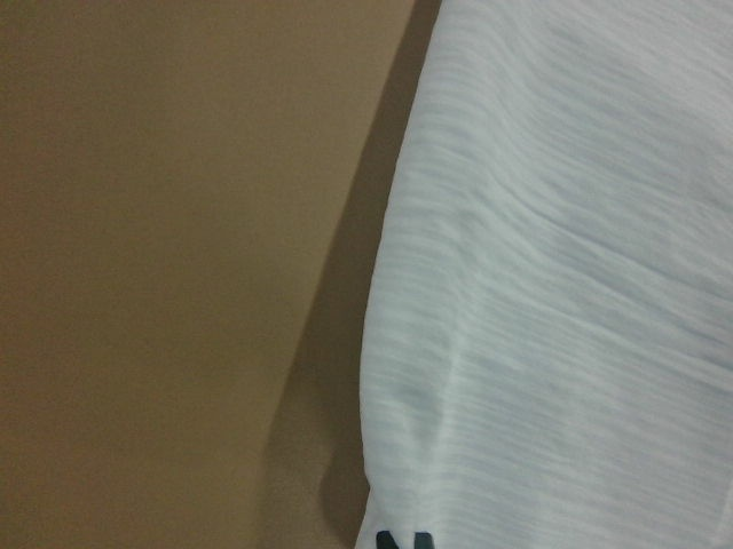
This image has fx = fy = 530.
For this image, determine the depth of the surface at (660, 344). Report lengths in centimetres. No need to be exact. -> Looks like 20 cm.
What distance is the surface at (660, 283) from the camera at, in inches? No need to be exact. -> About 8 in from the camera.
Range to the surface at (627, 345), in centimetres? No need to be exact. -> About 20 cm from the camera.
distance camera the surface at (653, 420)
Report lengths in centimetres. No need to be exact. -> About 20 cm from the camera.
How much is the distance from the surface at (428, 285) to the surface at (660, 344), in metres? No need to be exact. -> My estimate is 0.10 m.
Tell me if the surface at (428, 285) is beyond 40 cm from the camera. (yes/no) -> No.
